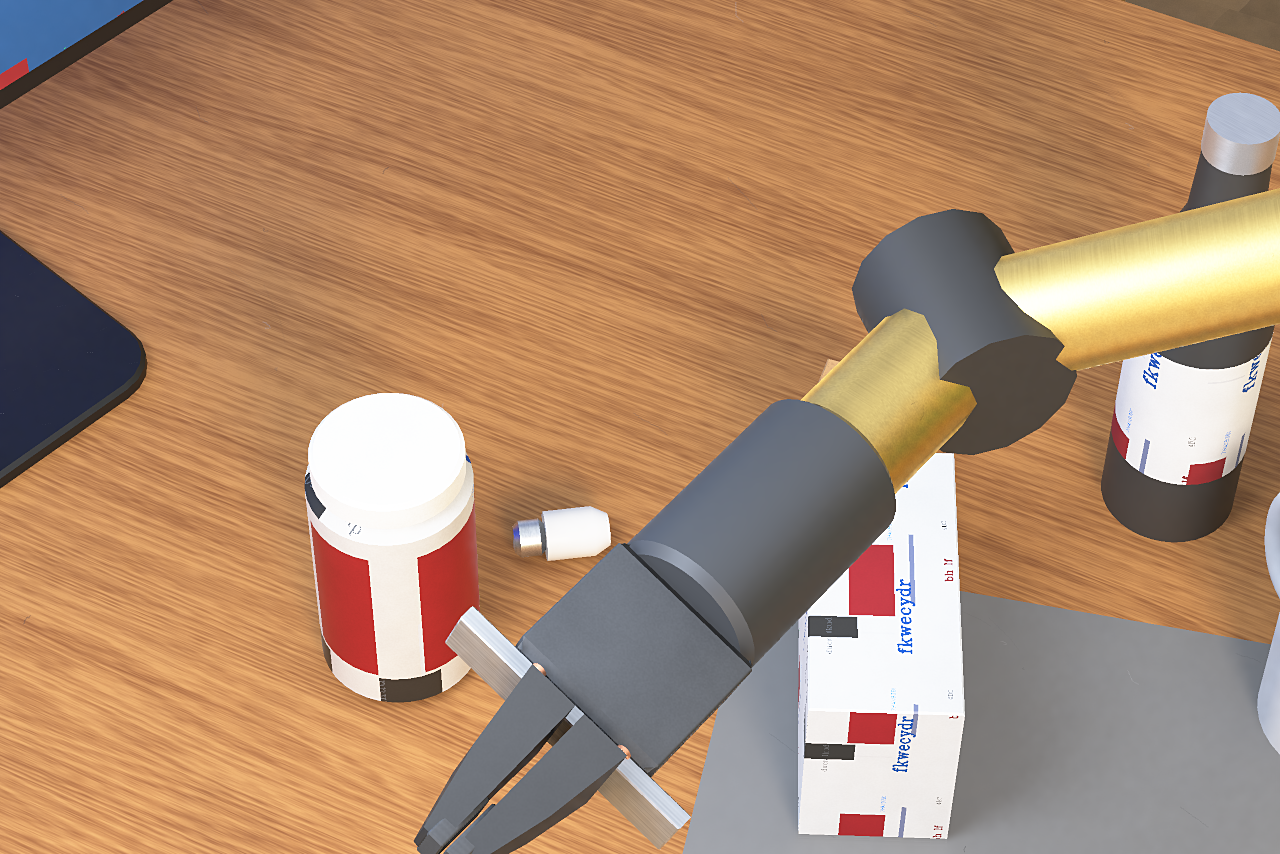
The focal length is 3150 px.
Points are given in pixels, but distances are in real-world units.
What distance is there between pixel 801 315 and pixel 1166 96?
0.25 metres

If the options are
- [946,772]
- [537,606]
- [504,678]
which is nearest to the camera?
[504,678]

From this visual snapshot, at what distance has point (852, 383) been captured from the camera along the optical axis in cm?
97.8

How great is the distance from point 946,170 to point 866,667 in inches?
15.35

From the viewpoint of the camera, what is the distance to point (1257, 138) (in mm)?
1249

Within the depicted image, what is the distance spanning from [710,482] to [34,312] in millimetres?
621

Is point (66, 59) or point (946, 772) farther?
point (66, 59)

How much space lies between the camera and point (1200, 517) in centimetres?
140.0

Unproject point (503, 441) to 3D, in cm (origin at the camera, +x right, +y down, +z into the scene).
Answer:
(-6.3, 0.7, 144.7)

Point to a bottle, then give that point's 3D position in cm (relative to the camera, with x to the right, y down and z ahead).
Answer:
[1196, 386], at (23.5, -1.7, 133.2)

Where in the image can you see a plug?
(563,534)

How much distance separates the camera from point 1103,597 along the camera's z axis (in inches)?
54.71

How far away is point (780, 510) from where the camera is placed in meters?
0.94

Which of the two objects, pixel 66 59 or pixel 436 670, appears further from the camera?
pixel 66 59

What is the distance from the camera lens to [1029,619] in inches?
54.36

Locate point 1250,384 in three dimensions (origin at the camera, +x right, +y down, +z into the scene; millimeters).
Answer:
(260, -18, 1342)

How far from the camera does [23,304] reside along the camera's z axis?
1.49 metres

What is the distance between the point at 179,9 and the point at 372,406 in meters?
0.43

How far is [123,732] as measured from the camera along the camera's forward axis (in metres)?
1.34
